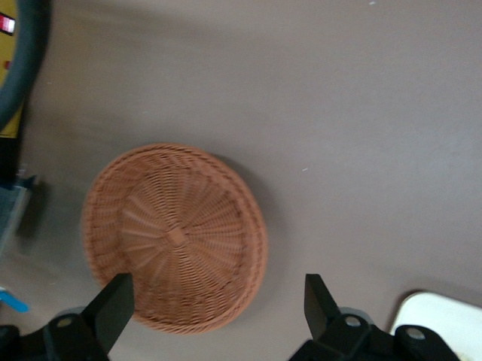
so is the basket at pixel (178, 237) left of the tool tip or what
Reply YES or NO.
YES

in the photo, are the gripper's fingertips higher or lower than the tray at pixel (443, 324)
Higher

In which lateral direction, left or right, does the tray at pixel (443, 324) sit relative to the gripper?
Right

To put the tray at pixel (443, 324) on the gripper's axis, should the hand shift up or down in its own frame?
Down

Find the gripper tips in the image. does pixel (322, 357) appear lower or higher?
Lower

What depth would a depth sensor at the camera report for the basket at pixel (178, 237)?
46.5 cm

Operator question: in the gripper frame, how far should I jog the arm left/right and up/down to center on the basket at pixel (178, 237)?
9.0 cm to the left, 8.1 cm down

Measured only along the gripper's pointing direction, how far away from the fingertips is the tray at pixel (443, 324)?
22.4 cm

